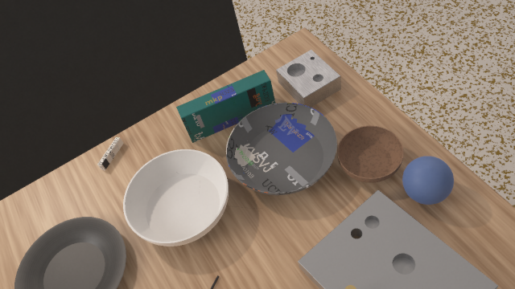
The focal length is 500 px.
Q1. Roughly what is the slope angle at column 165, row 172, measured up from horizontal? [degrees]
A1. 53

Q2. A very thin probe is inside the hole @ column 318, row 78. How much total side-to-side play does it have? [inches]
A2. 0.6

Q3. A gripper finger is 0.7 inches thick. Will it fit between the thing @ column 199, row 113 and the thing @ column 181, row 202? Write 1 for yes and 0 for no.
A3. 1

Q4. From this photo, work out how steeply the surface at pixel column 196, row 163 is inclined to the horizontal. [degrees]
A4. 60

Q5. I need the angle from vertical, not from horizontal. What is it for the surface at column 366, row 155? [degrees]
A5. 90

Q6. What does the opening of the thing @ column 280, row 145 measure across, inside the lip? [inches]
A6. 5.5

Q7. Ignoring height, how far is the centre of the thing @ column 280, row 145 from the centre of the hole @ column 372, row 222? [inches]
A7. 5.9

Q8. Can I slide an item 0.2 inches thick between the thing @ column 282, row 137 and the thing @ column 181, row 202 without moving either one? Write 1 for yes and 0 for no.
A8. 1

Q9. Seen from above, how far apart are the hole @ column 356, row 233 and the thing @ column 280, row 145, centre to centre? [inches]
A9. 5.8

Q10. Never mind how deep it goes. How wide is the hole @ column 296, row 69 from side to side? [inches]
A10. 1.1

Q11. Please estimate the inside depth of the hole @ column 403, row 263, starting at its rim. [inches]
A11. 0.4

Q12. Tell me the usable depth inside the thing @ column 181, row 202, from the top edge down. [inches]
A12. 1.3

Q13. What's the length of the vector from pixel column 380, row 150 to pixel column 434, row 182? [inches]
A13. 4.1

